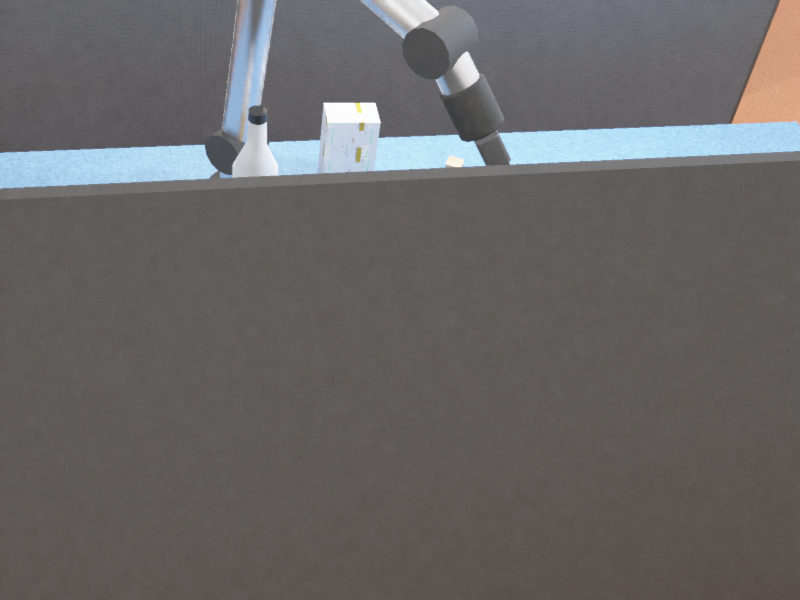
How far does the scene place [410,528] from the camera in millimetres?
1890

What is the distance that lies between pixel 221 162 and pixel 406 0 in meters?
0.54

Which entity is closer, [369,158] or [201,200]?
[201,200]

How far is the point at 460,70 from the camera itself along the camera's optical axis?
1626mm

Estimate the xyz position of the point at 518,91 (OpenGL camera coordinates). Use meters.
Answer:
(0.276, 0.485, -2.616)

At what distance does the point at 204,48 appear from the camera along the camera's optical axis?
2346 millimetres

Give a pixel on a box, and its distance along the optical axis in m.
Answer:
(348, 137), 2.073 m

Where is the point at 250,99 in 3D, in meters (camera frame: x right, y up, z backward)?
(-0.255, 0.342, -1.919)

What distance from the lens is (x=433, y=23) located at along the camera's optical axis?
159.6 cm

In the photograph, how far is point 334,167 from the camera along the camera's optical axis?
2.12 m

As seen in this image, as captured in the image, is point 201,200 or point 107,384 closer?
point 201,200

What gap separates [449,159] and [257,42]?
53.3 centimetres

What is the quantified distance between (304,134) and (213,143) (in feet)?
1.93

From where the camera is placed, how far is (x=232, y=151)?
1977 mm

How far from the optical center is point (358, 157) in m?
2.11

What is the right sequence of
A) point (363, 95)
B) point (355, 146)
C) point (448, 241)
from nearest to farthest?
point (448, 241)
point (355, 146)
point (363, 95)

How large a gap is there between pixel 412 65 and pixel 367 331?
1.323 feet

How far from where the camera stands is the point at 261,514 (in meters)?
1.76
